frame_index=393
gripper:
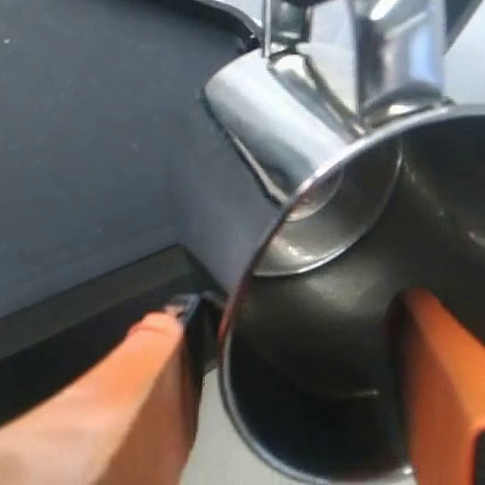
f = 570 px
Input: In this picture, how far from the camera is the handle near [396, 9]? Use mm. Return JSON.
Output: {"value_mm": 95}
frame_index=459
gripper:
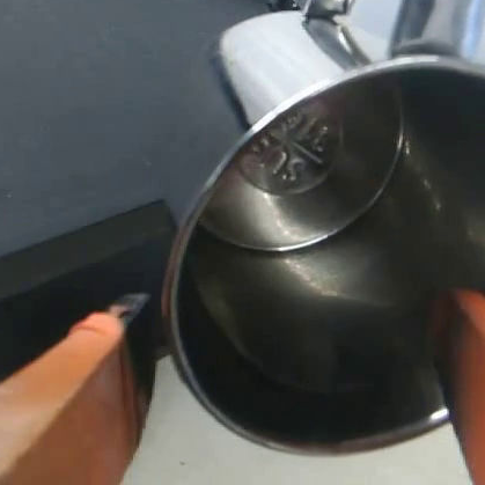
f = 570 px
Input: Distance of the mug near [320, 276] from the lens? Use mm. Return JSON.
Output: {"value_mm": 155}
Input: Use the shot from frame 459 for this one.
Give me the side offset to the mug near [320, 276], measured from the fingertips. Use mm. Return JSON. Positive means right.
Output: {"right_mm": 4}
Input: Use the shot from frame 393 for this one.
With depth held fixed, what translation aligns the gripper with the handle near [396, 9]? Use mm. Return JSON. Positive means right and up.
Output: {"right_mm": 15, "up_mm": 66}
